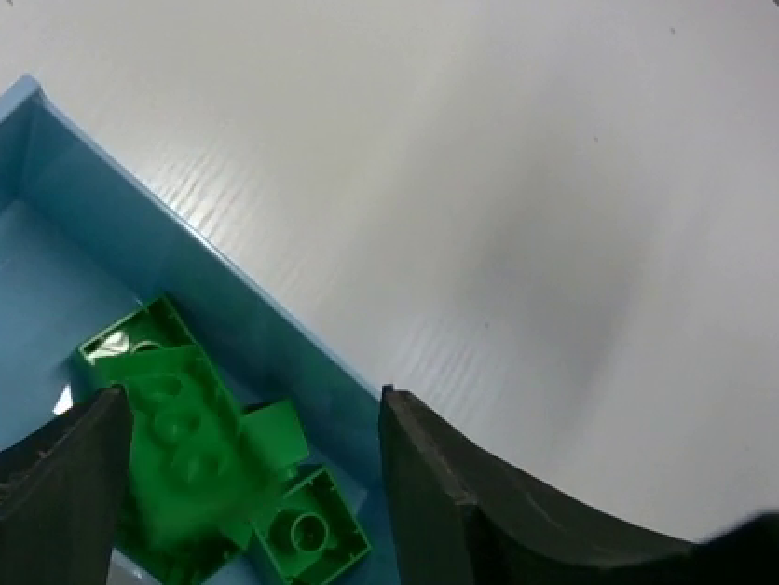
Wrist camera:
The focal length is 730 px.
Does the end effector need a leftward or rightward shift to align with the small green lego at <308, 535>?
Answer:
right
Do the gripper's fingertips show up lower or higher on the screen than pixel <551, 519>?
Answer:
higher
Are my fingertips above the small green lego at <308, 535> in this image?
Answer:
yes
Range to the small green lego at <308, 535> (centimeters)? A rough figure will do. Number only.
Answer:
23
